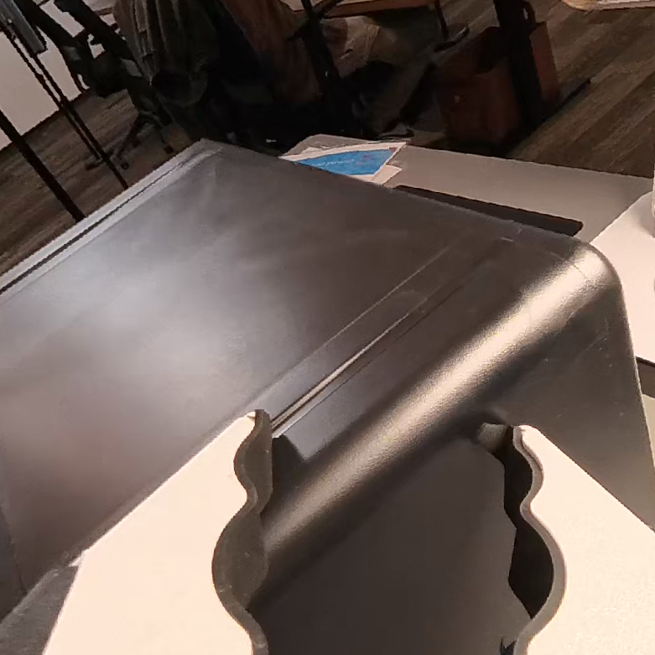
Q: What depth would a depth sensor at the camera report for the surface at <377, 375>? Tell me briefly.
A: 15.5 cm or so.
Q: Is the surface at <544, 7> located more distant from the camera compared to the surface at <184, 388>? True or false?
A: True.
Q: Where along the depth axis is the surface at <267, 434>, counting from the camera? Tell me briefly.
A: 13.3 cm.
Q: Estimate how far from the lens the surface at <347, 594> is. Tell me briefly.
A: Its depth is about 13.8 cm.
